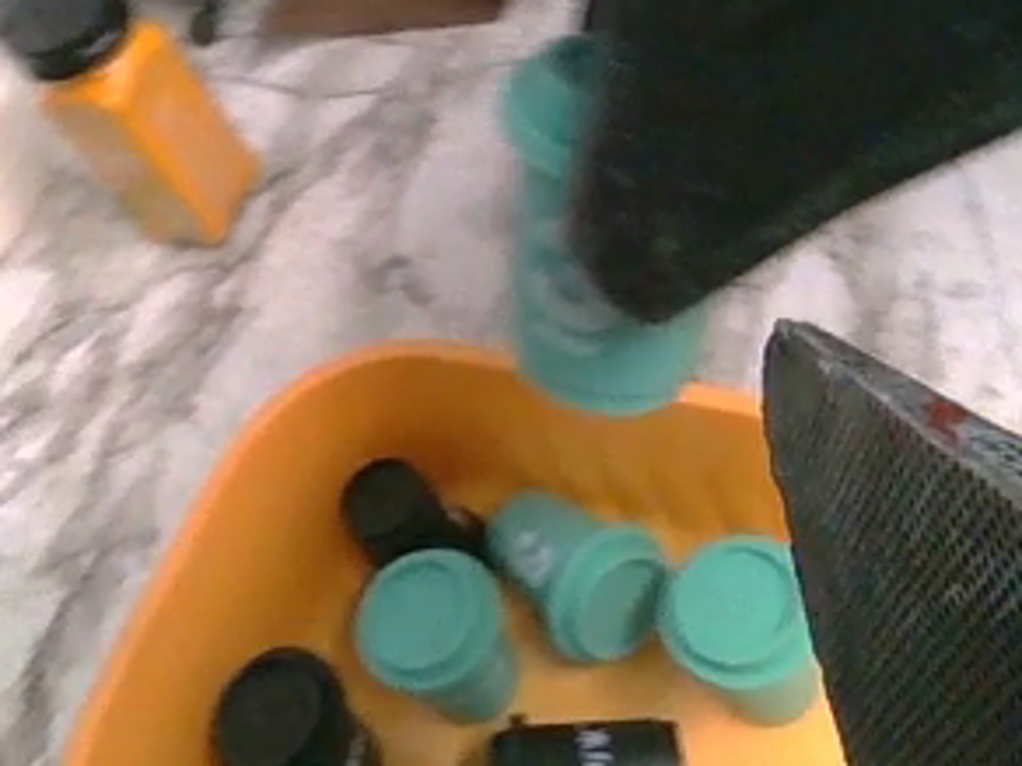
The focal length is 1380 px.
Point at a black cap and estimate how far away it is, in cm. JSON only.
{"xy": [288, 722], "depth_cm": 32.7}
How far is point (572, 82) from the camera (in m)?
0.164
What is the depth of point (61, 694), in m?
0.413
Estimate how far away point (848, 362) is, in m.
0.126
